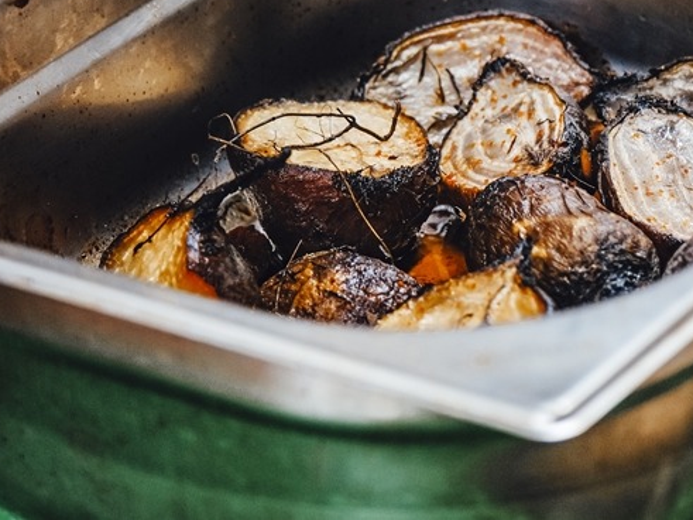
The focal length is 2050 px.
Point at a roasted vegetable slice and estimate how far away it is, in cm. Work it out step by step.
Position in the image: (462, 61)
Edge pixels: (360, 84), (572, 50)
Size in pixels = √((572 − 360)² + (84 − 50)²) = 215 px
True size ≈ 8.2 cm
Depth = focal length × true size / size in pixels = 2050 × 8.2 / 215 = 78.2 cm
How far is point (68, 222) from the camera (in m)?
0.735
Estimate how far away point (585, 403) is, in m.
0.526
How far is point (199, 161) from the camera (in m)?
0.778
